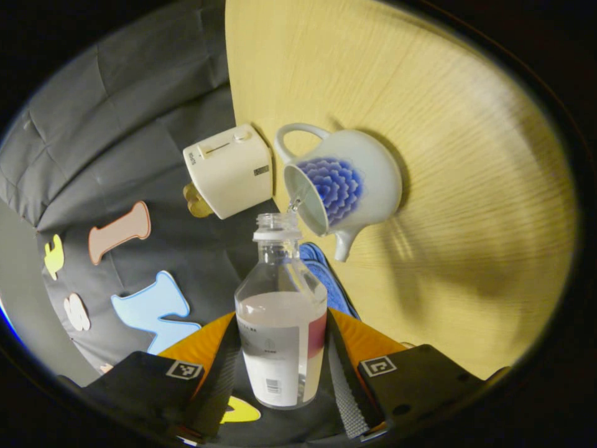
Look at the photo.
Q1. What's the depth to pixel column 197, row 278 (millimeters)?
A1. 503mm, roughly.

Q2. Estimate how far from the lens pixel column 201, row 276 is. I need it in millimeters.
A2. Close to 507mm.

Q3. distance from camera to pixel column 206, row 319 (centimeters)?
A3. I'd estimate 47cm.

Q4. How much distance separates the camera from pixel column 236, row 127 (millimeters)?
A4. Pixel column 236, row 127 sits about 363mm away.

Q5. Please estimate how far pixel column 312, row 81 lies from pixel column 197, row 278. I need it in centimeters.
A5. roughly 58cm

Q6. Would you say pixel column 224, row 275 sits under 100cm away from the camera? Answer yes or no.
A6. yes

